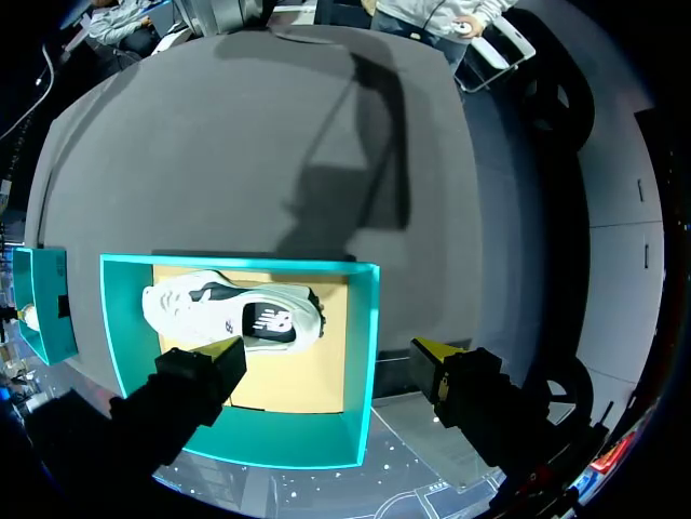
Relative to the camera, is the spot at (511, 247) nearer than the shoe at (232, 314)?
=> no
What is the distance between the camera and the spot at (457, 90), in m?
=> Its depth is about 0.404 m.
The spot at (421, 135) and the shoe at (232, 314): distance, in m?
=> Close to 0.451 m.
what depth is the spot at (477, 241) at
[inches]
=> Somewhere near 15.9 in.
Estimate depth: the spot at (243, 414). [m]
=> 0.318 m.
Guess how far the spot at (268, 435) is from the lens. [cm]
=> Around 27.8 cm.
